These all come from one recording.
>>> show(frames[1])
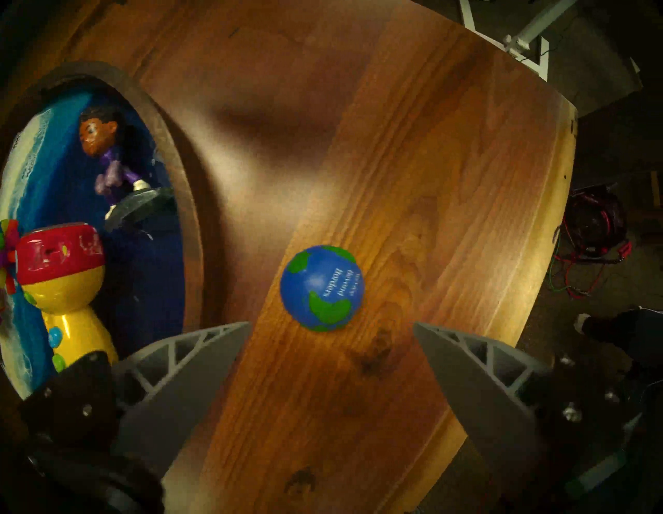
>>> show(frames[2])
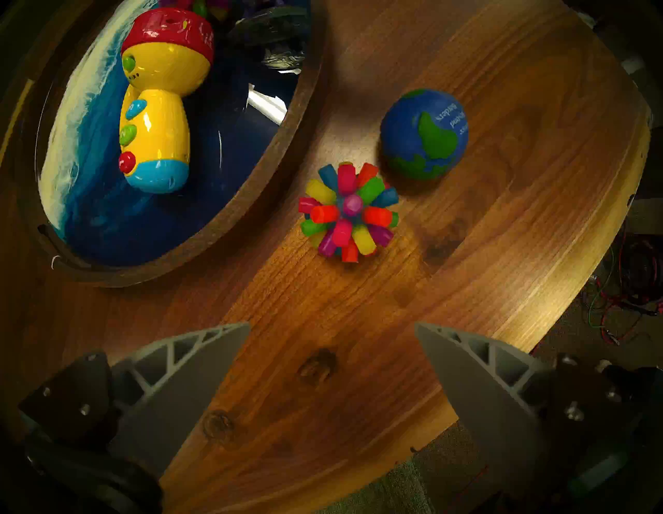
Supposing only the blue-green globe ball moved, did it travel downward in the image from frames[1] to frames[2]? no
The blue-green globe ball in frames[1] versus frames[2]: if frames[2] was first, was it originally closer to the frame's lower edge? no
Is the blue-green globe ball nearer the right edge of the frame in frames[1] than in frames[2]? no
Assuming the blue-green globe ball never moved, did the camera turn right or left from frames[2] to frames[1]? right
